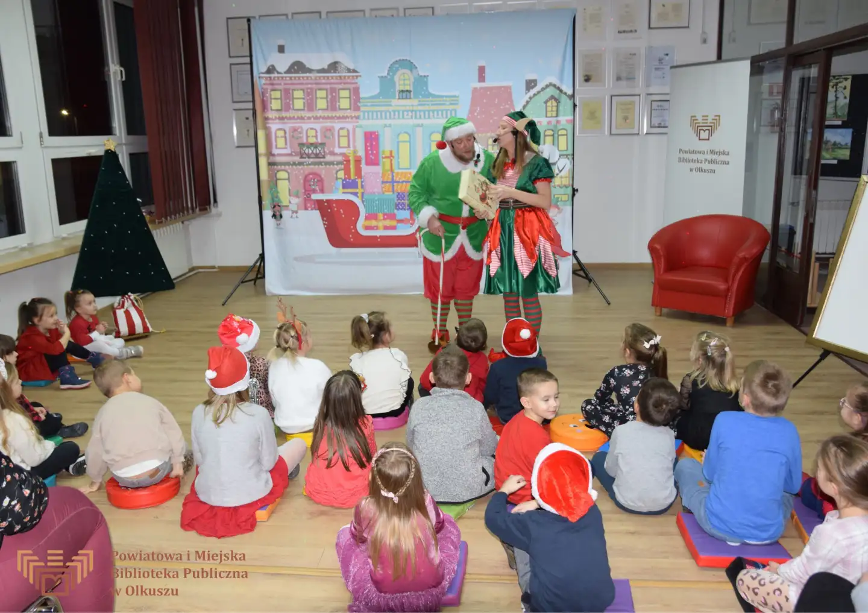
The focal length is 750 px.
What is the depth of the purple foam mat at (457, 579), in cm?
245.9
